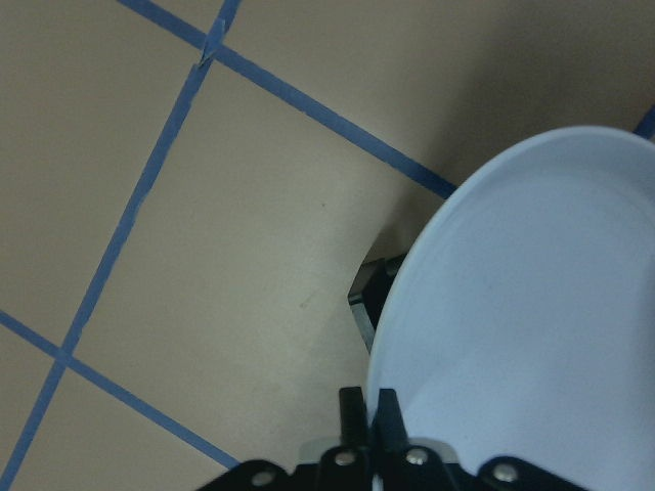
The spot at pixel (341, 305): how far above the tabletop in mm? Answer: 0
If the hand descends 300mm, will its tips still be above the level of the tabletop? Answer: No
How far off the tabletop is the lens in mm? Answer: 286
